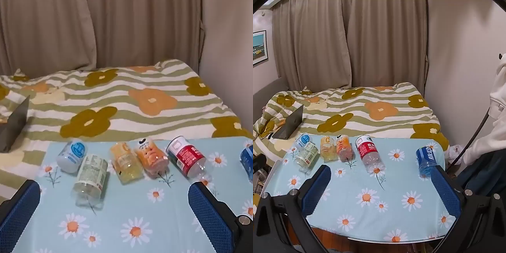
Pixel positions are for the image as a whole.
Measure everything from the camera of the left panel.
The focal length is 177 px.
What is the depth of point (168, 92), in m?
1.080
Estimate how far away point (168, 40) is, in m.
1.455
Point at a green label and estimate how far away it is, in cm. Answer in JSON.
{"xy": [90, 177], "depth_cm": 35.9}
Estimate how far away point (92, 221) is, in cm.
34.0
